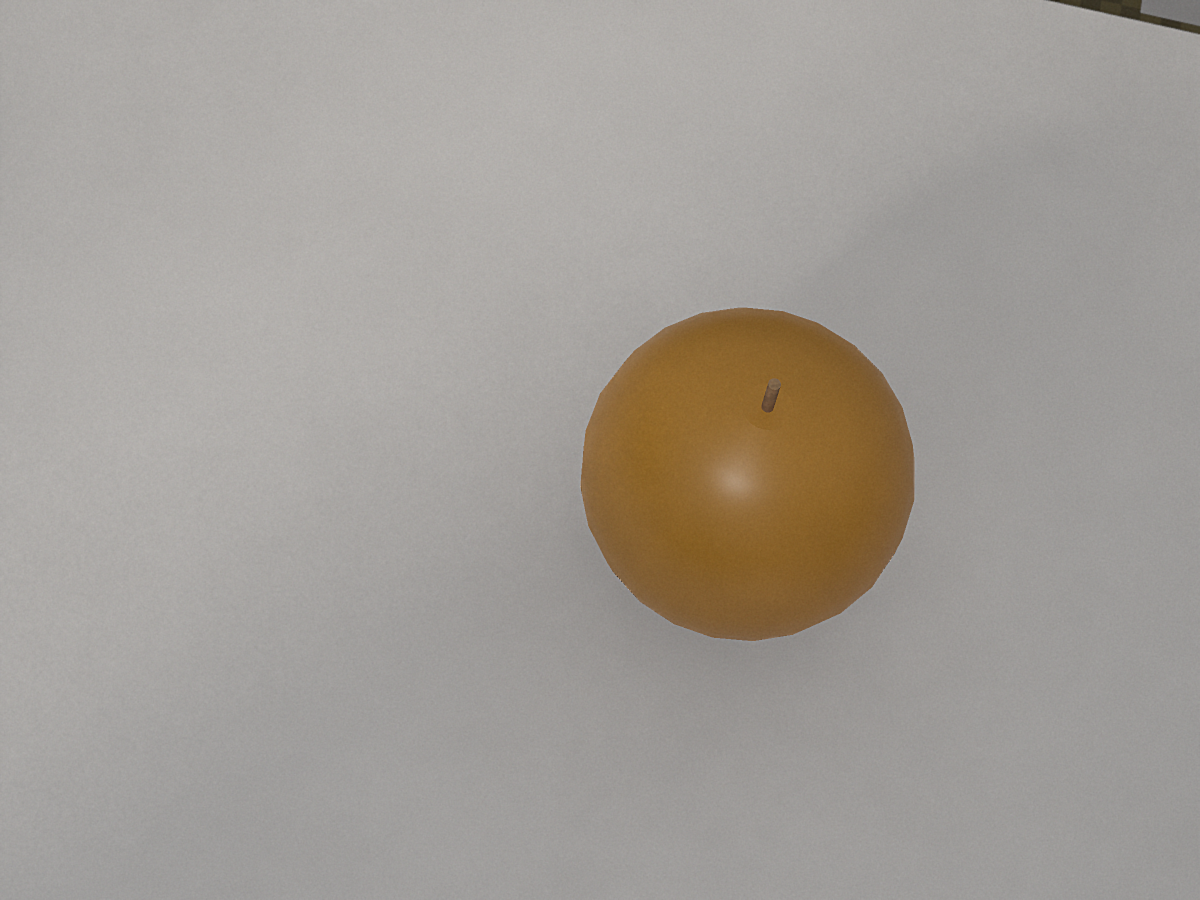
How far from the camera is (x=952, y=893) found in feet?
1.408

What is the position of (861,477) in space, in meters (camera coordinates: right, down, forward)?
(0.052, 0.005, 0.403)

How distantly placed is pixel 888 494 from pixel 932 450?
67 millimetres

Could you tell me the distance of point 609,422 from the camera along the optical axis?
0.415m

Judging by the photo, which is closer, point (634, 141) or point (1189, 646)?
point (1189, 646)

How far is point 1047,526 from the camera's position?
0.466 meters

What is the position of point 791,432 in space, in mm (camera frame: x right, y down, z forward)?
(38, -3, 400)

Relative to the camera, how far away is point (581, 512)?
1.511 ft

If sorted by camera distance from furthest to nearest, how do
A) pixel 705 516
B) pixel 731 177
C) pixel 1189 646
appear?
pixel 731 177 → pixel 1189 646 → pixel 705 516

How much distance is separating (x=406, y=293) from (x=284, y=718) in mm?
108

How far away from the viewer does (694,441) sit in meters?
0.400

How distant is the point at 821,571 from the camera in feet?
1.328

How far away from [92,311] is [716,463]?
0.542 feet

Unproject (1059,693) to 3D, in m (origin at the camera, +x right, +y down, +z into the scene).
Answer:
(0.102, 0.054, 0.449)

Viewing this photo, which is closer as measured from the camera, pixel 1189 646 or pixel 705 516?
pixel 705 516

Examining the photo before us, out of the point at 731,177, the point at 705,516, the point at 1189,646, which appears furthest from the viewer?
the point at 731,177

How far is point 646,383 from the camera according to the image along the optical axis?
411 millimetres

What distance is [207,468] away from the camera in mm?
460

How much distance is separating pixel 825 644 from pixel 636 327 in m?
0.089

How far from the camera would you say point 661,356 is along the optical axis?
0.415 meters

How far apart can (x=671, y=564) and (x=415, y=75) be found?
6.54 inches

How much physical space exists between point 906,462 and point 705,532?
0.047m

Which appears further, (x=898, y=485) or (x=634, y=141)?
(x=634, y=141)
